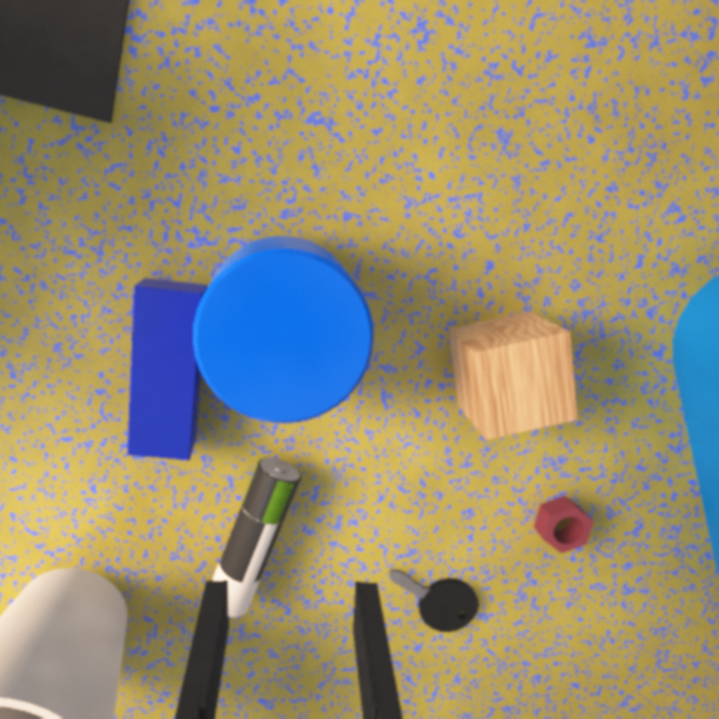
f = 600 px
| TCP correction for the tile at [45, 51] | 3.2 inches left, then 4.8 inches up |
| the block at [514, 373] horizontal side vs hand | Right |
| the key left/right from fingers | 2.5 inches right |
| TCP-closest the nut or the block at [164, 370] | The block |
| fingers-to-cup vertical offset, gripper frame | 2.7 inches down |
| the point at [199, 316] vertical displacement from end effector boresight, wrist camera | 1.7 inches up |
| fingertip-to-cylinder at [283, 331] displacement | 0.1 inches left, then 1.5 inches up, then 3.0 inches forward |
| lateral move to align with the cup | 3.3 inches left |
